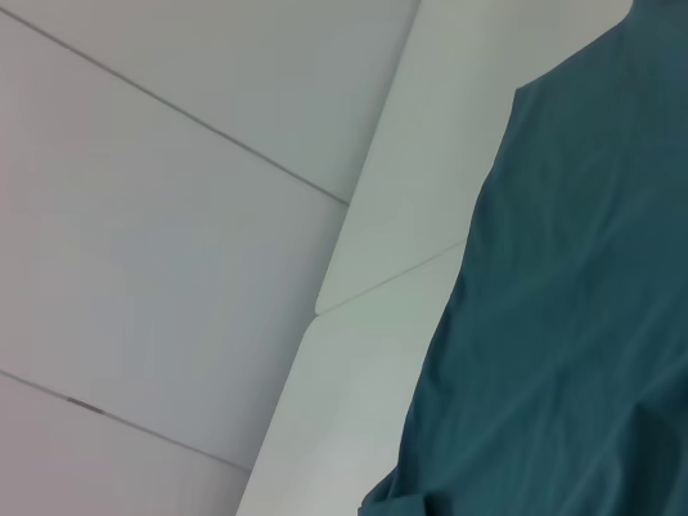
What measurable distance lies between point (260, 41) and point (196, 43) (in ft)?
0.33

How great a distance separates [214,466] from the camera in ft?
3.32

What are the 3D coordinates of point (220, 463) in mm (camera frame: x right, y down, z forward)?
(-160, 268, 1016)

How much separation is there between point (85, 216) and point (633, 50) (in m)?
0.71

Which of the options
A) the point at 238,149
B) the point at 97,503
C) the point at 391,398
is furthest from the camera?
the point at 238,149

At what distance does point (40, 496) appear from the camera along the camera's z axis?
0.92 m

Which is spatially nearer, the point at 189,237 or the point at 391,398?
the point at 391,398

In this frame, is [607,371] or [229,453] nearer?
[607,371]

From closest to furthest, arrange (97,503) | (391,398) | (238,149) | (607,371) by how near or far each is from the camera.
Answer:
(607,371) → (391,398) → (97,503) → (238,149)

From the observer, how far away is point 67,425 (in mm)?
949

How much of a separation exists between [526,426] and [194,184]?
72.2cm

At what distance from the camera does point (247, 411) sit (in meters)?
1.04

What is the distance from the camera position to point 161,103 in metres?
1.10

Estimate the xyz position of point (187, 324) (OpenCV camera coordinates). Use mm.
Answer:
(-208, 89, 1040)

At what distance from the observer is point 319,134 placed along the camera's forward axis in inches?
46.98

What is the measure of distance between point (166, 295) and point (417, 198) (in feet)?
1.20

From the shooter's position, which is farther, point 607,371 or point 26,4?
point 26,4

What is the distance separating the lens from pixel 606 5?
27.82 inches

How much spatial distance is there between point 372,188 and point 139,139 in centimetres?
32.2

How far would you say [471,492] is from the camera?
19.73 inches

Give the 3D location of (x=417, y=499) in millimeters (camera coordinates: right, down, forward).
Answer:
(51, 167, 533)

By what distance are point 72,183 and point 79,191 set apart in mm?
12

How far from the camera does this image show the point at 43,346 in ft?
3.15
